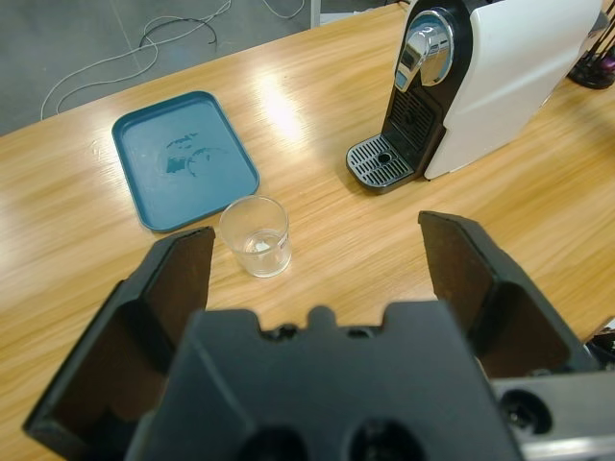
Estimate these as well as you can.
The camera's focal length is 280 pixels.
Operator: For the machine near (480, 86) and the spot at (135, 52), which is farther from the camera?
Robot: the spot at (135, 52)
Operator: From the camera's viewpoint, is the spot at (300, 19) closer in than the spot at (405, 61)?
Robot: no
Operator: Estimate the true distance between the machine near (480, 86) and the spot at (320, 160). A rough figure will do. Say it as you would aloud.
Robot: two hundred twenty-two millimetres
